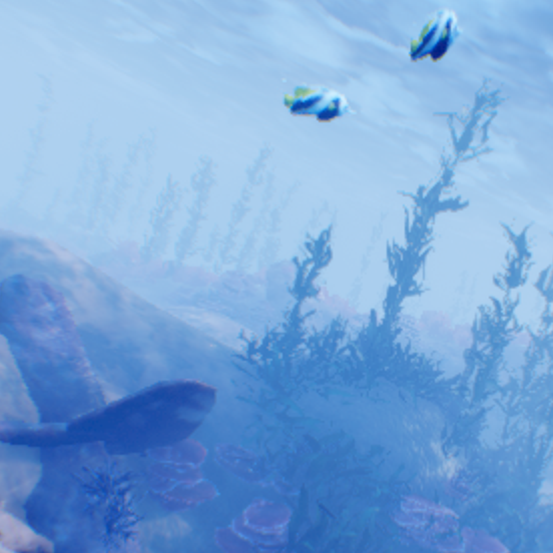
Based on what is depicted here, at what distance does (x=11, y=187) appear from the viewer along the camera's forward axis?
265 ft

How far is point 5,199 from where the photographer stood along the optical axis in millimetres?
59311

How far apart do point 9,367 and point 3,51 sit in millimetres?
71103

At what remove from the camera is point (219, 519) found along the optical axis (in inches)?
404

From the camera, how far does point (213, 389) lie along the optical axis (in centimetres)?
912

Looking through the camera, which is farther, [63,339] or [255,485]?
[255,485]

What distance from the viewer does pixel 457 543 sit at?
1073cm

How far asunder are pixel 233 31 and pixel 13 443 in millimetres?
27419

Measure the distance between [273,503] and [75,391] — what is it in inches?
136

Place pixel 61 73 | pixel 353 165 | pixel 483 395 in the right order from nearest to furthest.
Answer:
pixel 483 395
pixel 353 165
pixel 61 73

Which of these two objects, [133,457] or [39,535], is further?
[133,457]

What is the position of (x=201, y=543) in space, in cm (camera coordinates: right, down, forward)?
(-109, 407, 967)

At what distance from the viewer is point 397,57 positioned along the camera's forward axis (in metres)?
26.0

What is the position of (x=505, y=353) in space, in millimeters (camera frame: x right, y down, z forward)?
(9480, 3185, 24959)

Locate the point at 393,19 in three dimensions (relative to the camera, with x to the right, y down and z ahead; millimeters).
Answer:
(4189, -8625, 22659)

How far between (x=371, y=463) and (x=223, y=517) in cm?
319

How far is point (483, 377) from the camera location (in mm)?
12936

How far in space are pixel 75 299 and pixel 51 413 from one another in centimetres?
401

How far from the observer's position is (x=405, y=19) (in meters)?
22.2

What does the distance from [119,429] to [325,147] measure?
45.1 m

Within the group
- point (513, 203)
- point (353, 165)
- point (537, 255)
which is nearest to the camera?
point (513, 203)

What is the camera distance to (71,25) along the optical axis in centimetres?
4630
